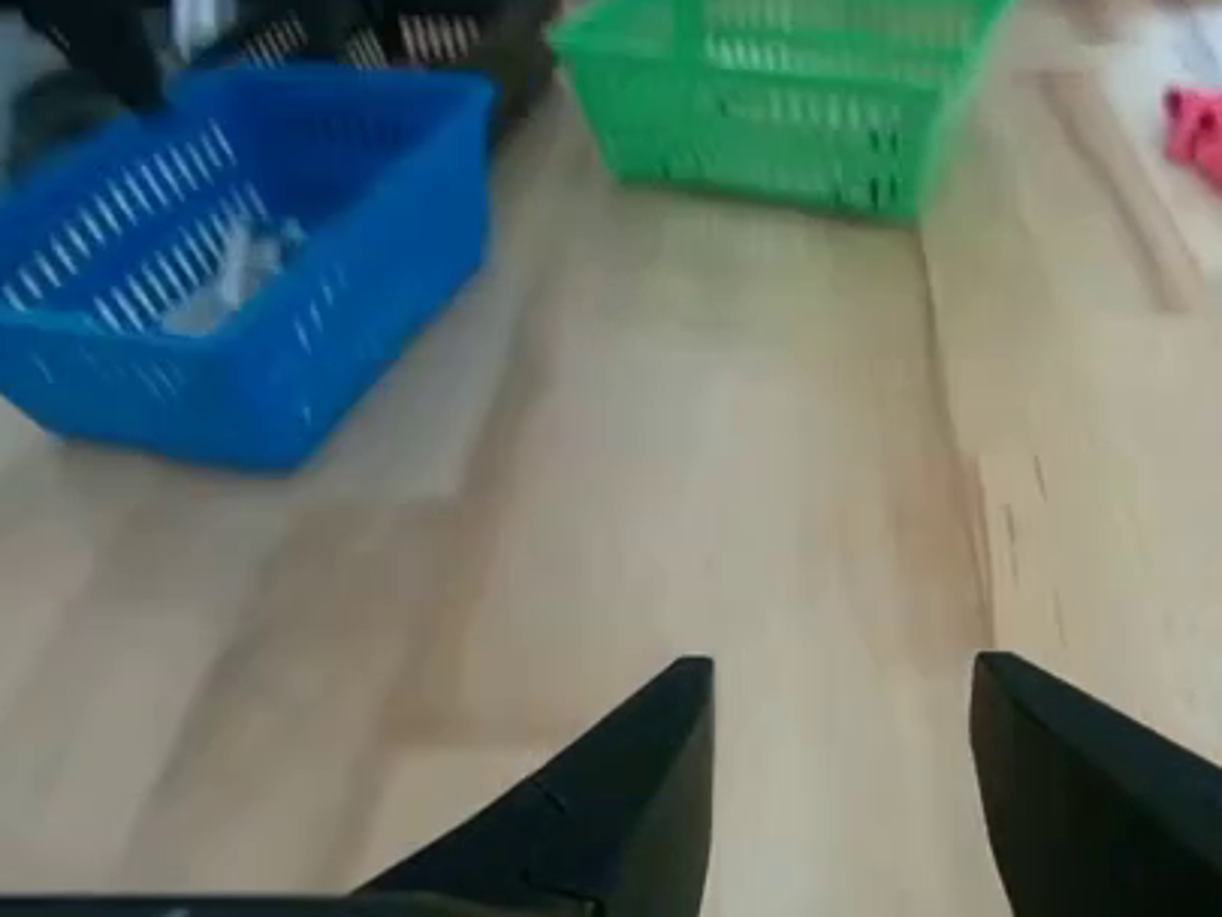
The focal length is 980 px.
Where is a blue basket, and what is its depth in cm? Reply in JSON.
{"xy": [336, 152], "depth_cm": 34.4}
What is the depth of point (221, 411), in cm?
25.4
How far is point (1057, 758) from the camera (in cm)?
8.2
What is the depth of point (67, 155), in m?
0.296
